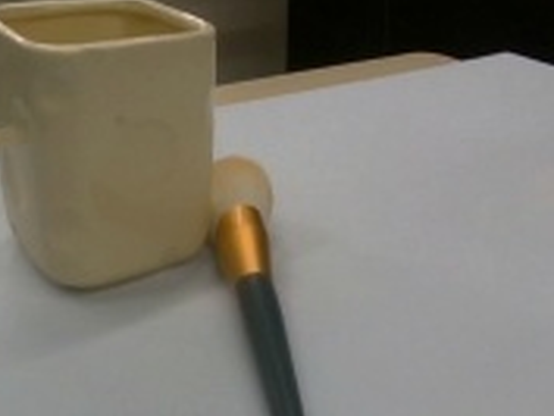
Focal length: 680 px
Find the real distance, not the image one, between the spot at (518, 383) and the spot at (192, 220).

Roughly 153 millimeters

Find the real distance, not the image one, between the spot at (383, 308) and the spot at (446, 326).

Roughly 28 millimeters

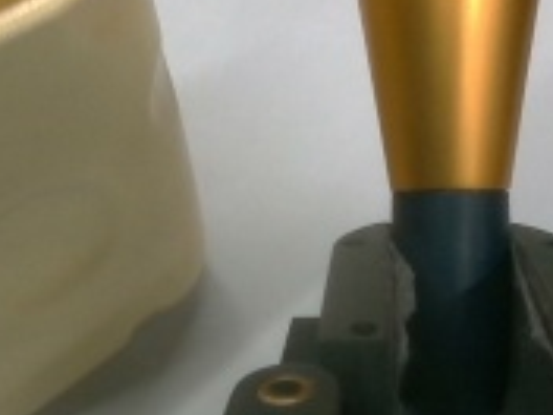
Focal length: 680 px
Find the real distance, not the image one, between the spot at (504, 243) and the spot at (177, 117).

Roughly 88 millimeters

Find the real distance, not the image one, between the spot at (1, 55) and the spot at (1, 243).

Roughly 37 millimeters

